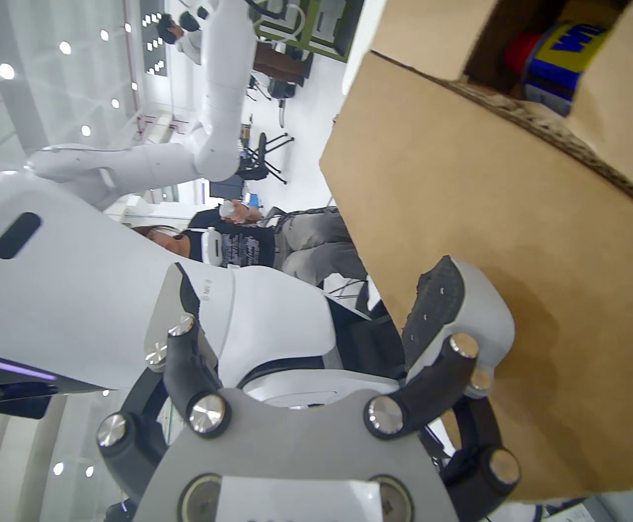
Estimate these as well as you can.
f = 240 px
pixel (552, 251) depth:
0.081 m
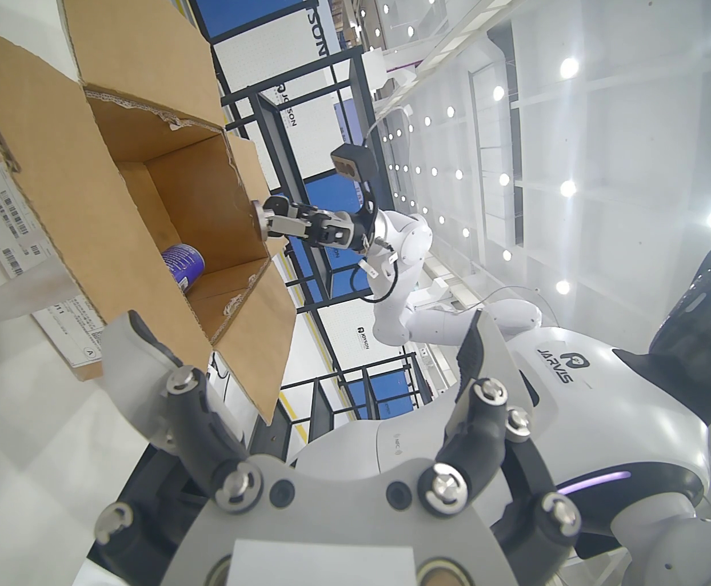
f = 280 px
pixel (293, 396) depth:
2.346 m
